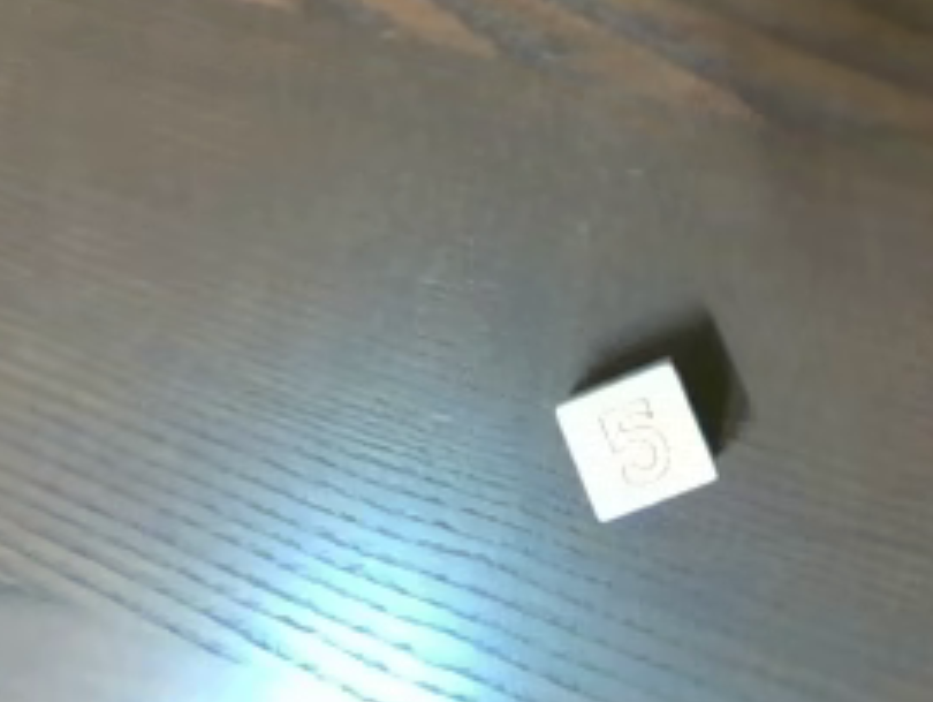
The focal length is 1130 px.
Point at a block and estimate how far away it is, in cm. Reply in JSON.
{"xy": [637, 444], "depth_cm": 27.0}
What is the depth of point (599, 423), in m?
0.272
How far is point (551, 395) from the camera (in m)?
0.305
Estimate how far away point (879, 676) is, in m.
0.285
